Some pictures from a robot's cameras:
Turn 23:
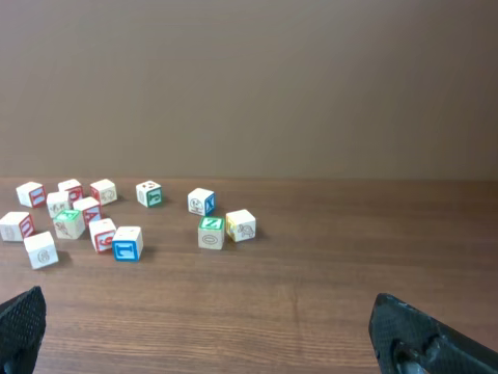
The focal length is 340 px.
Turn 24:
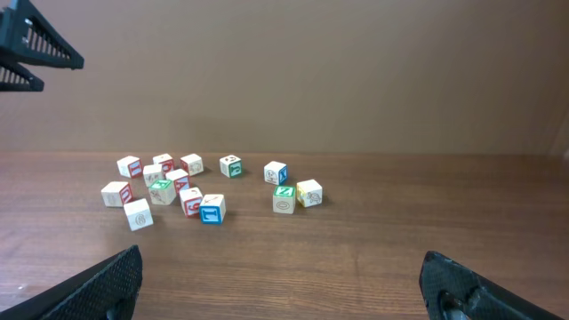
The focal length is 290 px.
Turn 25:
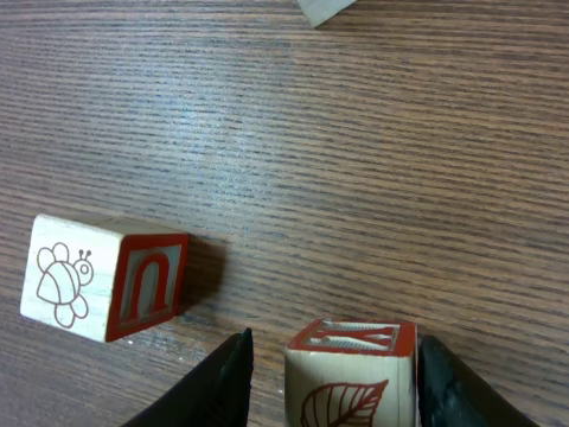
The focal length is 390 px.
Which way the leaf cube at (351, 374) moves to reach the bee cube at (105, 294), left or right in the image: left.
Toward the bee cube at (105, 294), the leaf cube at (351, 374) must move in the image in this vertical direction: up.
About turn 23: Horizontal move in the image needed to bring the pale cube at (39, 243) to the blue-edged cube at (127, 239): right.
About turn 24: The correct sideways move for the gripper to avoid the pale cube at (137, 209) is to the right.
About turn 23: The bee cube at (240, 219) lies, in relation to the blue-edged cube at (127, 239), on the right side of it in the image.
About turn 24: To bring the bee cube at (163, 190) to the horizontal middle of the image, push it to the right.
